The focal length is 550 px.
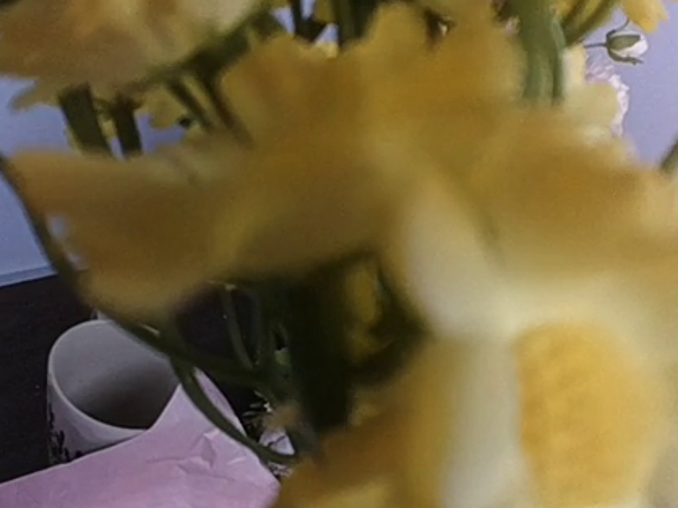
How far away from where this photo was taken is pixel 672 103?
552 mm

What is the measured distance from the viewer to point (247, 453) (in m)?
0.304

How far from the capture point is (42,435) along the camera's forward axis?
376 mm

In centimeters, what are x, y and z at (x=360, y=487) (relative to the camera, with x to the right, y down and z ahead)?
(0.2, 2.2, 4.9)

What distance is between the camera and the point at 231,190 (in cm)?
5.8

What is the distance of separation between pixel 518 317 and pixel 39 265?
618mm

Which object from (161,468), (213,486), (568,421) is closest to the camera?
(568,421)

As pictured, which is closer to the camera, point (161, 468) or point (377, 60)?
point (377, 60)

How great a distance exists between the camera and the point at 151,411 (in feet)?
1.143

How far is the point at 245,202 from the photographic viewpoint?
0.187ft

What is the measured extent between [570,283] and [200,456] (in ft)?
0.947

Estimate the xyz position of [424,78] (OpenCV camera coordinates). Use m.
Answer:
(0.008, -0.017, 0.052)

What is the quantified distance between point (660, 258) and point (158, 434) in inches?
10.85

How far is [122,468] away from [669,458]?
290 millimetres

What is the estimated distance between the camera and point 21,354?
435 mm

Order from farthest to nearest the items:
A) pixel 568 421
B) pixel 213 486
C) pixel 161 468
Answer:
pixel 213 486 → pixel 161 468 → pixel 568 421

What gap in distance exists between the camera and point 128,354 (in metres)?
0.334

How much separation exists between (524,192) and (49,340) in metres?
0.517

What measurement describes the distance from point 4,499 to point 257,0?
334 mm

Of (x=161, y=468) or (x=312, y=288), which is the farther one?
(x=161, y=468)

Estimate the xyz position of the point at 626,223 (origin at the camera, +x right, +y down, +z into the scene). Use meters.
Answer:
(0.028, -0.003, 0.047)

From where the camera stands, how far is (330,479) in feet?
0.168

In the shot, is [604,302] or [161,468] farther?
[161,468]
